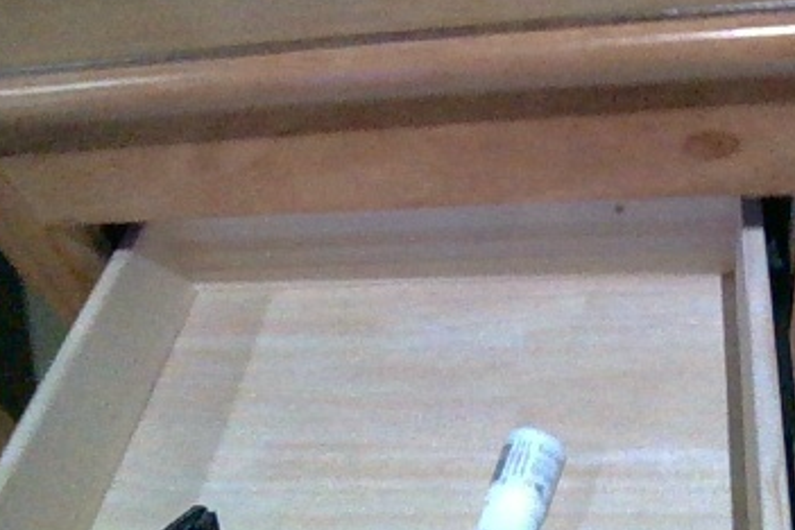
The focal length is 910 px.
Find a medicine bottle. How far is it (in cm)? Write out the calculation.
Pixel: (517, 490)
Endpoints: (490, 484), (550, 506)
Size in the image = √((550 − 490)² + (506 − 484)²) = 64 px
Physical size ≈ 3.0 cm
Depth = focal length × physical size ÷ size in the image = 910 × 3.0 ÷ 64 = 42.7 cm
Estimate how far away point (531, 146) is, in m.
0.383
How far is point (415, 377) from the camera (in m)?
0.504
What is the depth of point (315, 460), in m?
0.480
